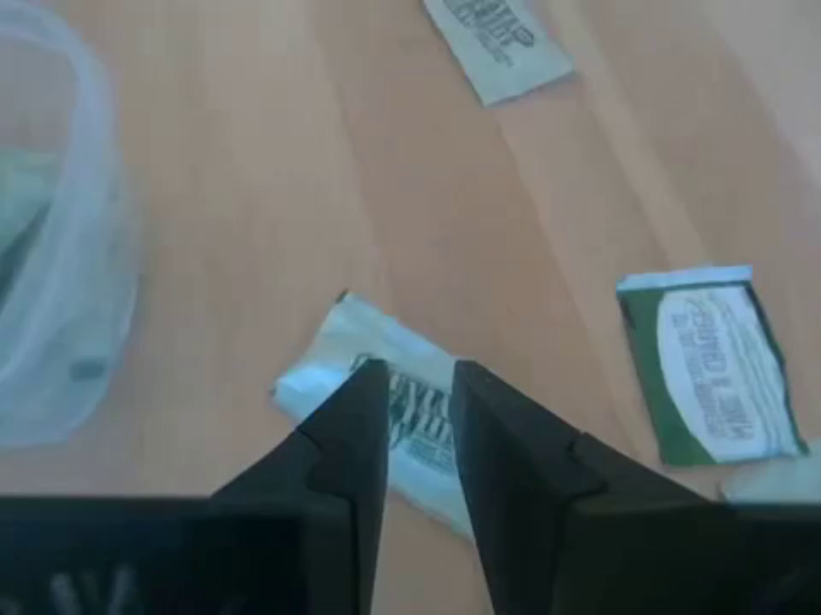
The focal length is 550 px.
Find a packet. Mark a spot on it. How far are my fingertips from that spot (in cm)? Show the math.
Where the fingertips would meet: pixel (422, 399), depth ≈ 10.9 cm
Packet: pixel (705, 351), depth ≈ 14.5 cm
Forward = object depth - fingertip depth = 14.5 - 10.9 = 3.6 cm
Right of the fingertips ≈ 7.9 cm
Down from the fingertips ≈ -0.7 cm
Straight-line distance = √(forward² + right² + down²) = √(3.6² + 7.9² + (-0.7)²) = 8.7 cm
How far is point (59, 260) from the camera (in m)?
0.090
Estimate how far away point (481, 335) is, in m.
0.145
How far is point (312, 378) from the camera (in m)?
0.137
